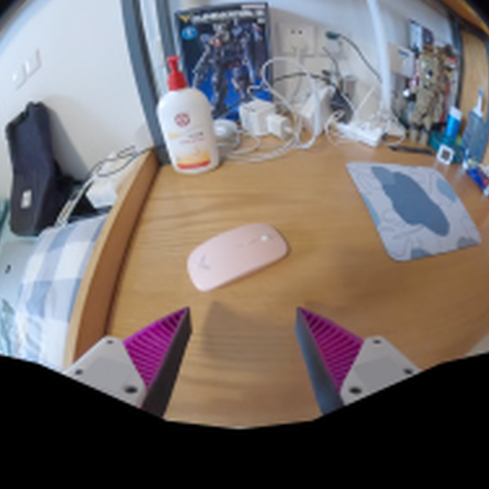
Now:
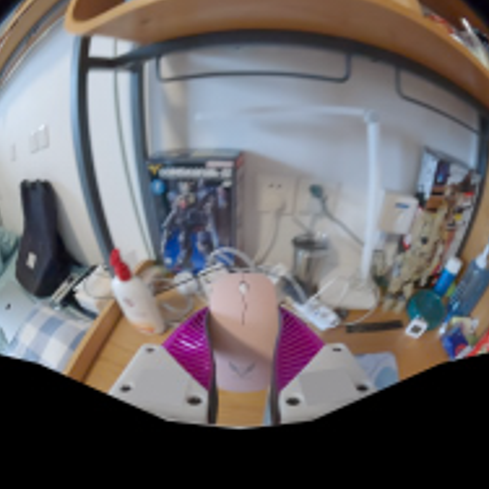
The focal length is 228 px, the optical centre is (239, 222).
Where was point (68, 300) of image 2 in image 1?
[77, 212]
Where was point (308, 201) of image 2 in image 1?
[327, 44]
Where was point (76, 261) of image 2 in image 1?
[76, 180]
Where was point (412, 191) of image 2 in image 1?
[407, 47]
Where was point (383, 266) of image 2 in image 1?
[398, 108]
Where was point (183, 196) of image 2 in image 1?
[217, 36]
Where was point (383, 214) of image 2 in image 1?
[391, 58]
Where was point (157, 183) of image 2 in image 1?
[189, 29]
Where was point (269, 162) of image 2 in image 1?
[289, 14]
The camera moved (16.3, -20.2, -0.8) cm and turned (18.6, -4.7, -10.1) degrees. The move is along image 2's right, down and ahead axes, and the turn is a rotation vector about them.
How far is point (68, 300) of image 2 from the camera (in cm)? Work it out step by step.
In image 1: (77, 212)
Lens distortion: too large to triangulate
Estimated depth: about 60.0 cm
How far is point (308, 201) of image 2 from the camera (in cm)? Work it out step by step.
In image 1: (327, 44)
Lens distortion: too large to triangulate
Estimated depth: about 50.1 cm
